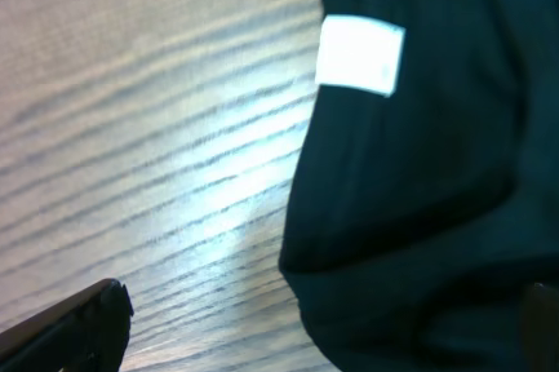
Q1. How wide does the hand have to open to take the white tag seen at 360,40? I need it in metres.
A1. Probably around 0.033 metres.

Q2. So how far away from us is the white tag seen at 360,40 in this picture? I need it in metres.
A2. It's about 0.172 metres away.

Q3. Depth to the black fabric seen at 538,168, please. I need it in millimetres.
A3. The black fabric seen at 538,168 sits about 171 millimetres away.

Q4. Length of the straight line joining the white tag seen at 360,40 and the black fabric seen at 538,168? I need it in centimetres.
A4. Around 9.0 centimetres, point to point.

